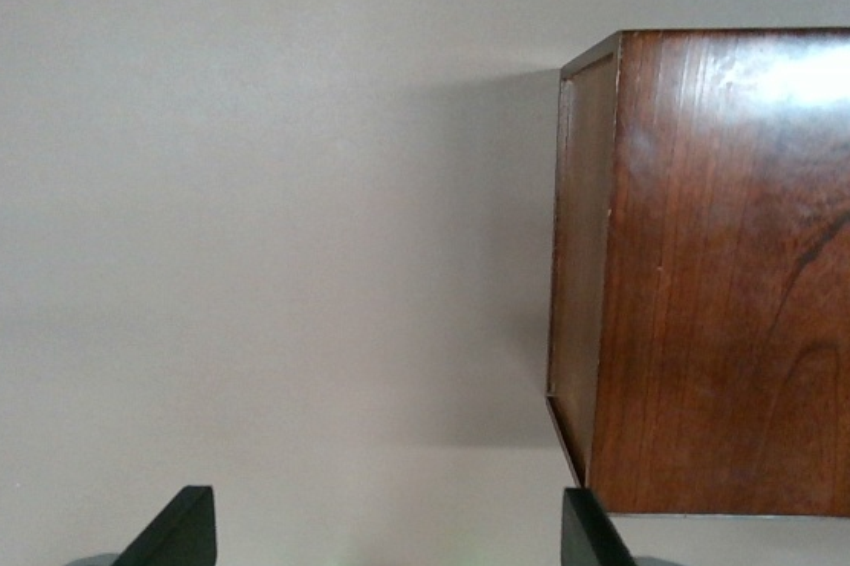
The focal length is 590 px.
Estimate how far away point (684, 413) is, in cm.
42.4
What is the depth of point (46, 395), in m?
0.678
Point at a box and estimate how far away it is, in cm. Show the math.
Pixel: (742, 274)
Edges: (727, 31), (727, 513)
Apparent size = 513 - 31 = 482 px
Actual size ≈ 33.8 cm
Depth = focal length * actual size / apparent size = 590 * 33.8 / 482 = 41.4 cm
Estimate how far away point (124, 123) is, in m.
0.598
